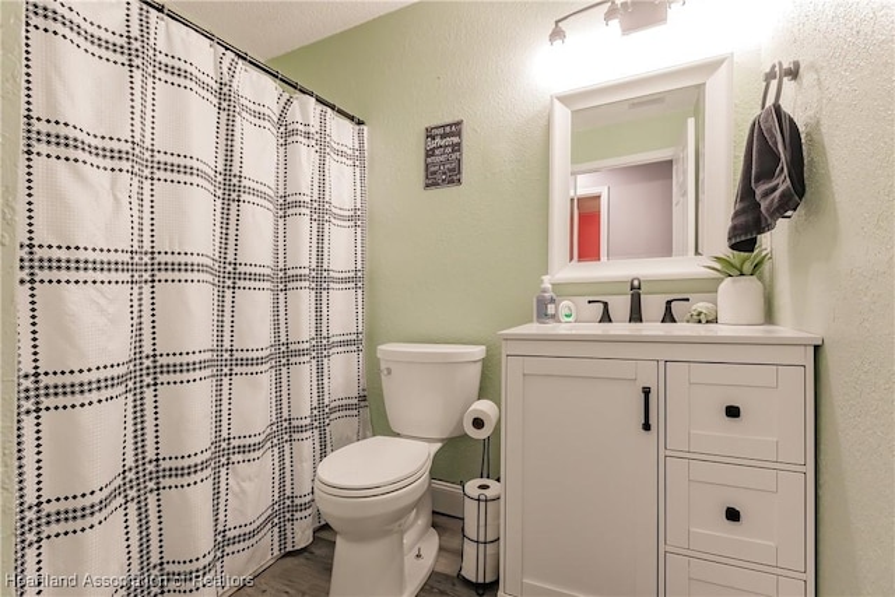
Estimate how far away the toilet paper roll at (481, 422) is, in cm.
148.4
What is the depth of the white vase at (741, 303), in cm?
130.1
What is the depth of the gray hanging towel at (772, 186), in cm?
108.7
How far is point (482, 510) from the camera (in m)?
1.412
